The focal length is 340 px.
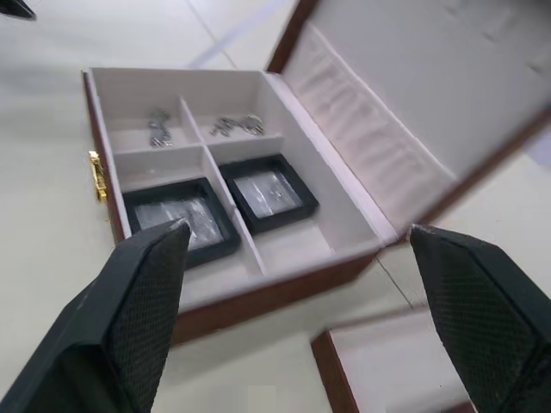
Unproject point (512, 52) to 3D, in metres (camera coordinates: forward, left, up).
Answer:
(0.209, -0.150, 0.096)

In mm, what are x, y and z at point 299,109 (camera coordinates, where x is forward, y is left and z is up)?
(348, -24, 99)

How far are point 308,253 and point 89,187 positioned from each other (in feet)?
0.621

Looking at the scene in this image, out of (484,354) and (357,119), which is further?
(357,119)

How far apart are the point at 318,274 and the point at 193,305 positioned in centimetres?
9.2

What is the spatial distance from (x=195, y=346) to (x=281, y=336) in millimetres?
59

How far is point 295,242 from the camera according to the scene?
0.292 meters

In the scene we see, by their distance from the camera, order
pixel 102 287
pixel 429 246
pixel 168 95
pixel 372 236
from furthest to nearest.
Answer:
pixel 168 95 > pixel 372 236 > pixel 429 246 > pixel 102 287

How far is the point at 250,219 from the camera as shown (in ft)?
0.913

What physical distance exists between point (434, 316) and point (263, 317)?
0.165 meters

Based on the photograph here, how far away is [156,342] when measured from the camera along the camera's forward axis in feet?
0.245

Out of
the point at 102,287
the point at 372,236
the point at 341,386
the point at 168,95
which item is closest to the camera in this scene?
the point at 102,287

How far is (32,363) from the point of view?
0.056m

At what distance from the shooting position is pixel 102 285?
64 mm

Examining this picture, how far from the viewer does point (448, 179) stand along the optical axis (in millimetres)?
243

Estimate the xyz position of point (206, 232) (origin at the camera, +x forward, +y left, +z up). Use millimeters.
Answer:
(271, 56, -22)

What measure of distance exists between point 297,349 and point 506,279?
186 mm

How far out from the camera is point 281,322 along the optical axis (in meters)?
0.241

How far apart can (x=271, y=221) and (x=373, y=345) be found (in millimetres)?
123

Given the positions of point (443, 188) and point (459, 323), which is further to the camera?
point (443, 188)

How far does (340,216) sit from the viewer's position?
0.280 m

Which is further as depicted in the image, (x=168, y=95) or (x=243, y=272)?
(x=168, y=95)

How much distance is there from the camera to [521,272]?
0.069 meters
